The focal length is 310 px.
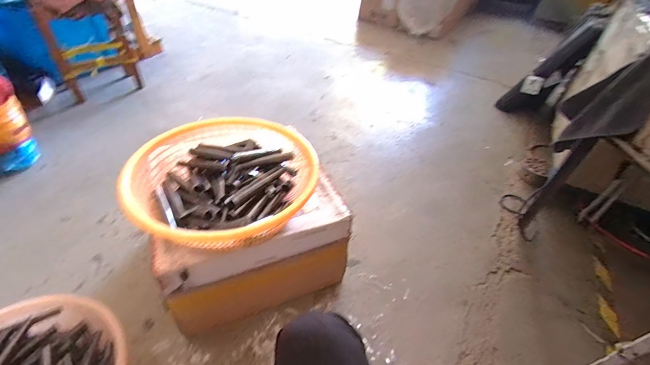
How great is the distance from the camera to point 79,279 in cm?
91.4

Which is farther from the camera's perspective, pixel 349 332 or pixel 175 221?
pixel 175 221

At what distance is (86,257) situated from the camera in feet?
3.160

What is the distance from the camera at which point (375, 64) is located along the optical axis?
2.121 meters

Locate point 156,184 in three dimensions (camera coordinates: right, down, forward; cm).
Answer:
(-41.2, 0.4, 76.6)

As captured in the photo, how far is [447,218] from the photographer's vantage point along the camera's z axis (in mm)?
1179

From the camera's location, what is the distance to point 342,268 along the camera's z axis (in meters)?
0.907

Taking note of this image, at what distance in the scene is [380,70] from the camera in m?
2.088

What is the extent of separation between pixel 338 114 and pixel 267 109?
45.0 cm

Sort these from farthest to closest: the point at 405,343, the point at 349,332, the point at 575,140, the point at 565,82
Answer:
the point at 565,82 > the point at 575,140 > the point at 405,343 > the point at 349,332

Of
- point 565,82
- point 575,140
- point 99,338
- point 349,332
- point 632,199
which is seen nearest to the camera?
point 349,332

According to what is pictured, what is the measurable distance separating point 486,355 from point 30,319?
1128 millimetres

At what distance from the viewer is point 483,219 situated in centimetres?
119.0

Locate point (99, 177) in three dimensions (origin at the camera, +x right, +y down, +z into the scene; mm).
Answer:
(-836, -18, 1163)

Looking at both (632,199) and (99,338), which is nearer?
(99,338)

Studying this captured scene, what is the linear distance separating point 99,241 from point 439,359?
3.536 ft

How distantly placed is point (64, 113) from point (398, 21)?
2361 mm

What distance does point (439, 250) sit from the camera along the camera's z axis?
107.5cm

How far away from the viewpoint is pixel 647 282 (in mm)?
1022

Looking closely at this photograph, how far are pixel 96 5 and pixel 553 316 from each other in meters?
2.088

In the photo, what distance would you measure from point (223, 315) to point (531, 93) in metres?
1.893

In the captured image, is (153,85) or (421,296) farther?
(153,85)

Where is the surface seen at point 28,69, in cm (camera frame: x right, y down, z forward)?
(-139.8, -53.5, 148.0)
